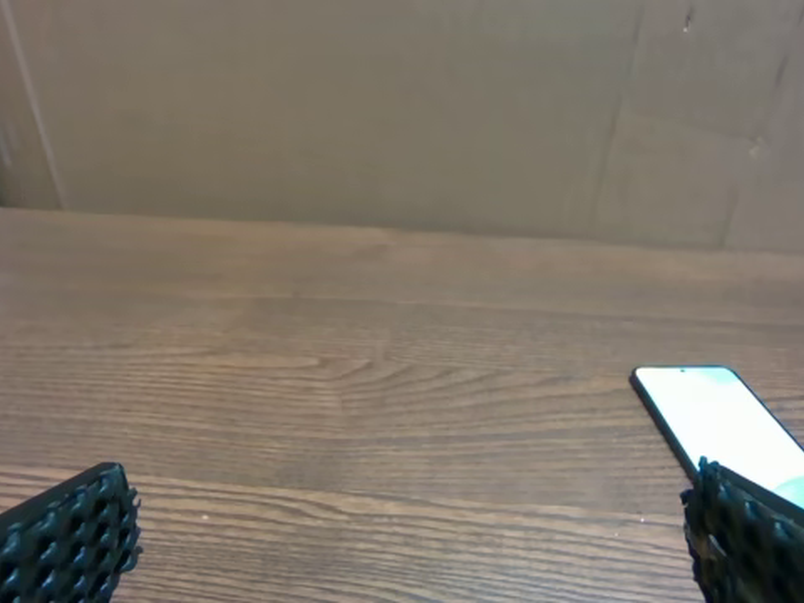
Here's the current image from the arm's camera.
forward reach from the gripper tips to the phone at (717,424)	0.202 metres
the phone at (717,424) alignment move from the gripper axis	0.203 metres to the right, then 0.147 metres down
